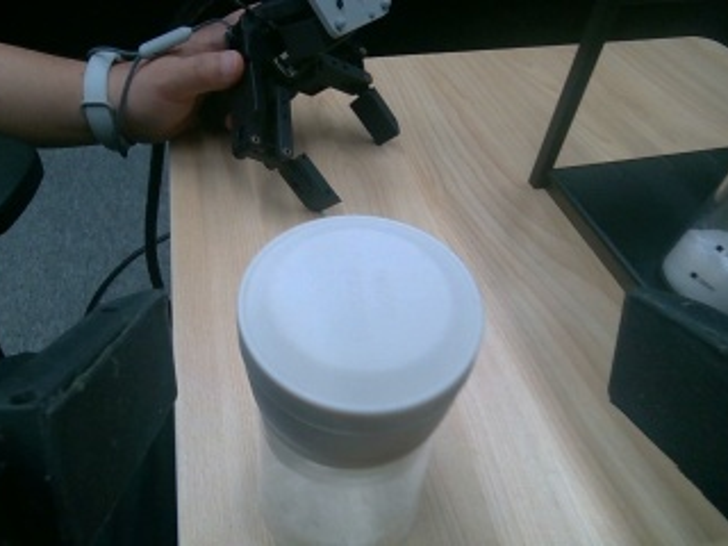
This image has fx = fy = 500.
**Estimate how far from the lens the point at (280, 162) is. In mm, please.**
Depth: 287 mm.

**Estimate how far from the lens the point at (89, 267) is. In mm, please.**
Depth: 958 mm.

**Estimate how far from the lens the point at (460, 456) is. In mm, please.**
Depth: 221 mm.

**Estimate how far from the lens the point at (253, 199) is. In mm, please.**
Depth: 322 mm.

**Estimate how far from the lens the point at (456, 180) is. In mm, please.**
Depth: 350 mm.

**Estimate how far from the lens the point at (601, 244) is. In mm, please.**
Depth: 304 mm.

